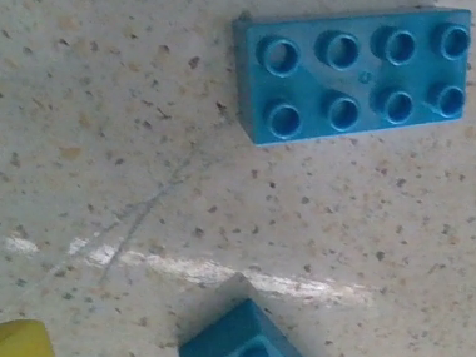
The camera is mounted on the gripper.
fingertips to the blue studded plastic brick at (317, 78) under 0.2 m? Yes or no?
yes

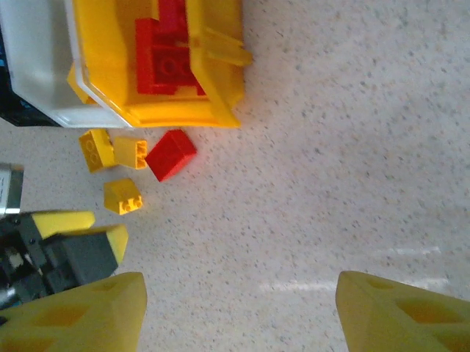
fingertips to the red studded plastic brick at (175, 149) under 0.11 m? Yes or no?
no

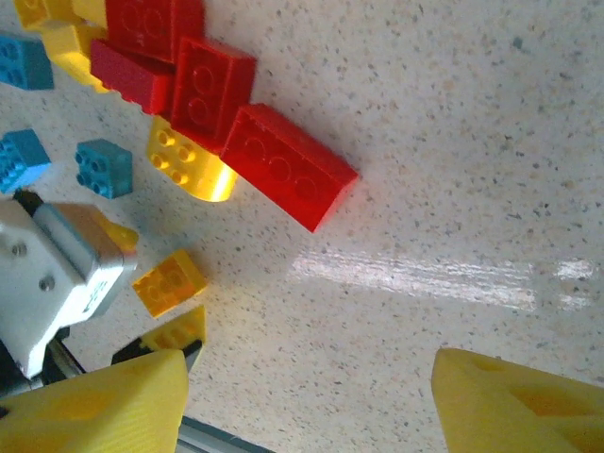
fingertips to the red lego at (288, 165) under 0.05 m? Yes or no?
no

